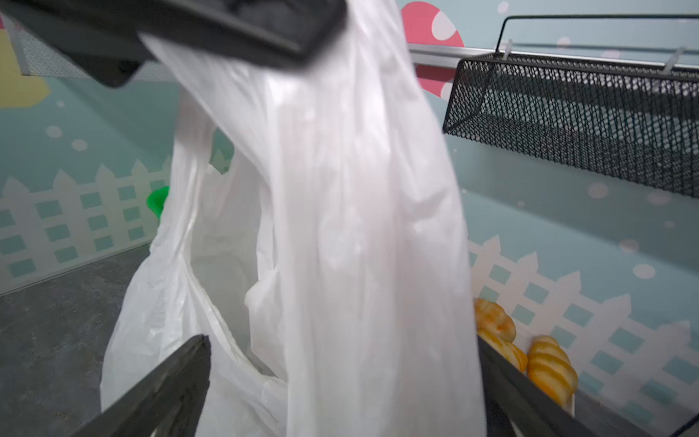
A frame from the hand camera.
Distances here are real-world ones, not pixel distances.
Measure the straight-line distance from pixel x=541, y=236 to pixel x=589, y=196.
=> My estimate is 8.5 cm.
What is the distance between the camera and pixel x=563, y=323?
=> Depth: 48.2 cm.
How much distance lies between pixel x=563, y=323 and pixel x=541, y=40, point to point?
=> I'd say 43.3 cm.
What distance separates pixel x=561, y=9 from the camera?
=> I'd estimate 37.1 cm.
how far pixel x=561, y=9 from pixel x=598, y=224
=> About 29.6 cm, straight-line.
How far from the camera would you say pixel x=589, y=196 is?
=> It's roughly 41.3 cm from the lens.
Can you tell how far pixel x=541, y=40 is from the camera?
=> Approximately 39.1 cm.
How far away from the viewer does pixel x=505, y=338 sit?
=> It's 47.0 cm away.
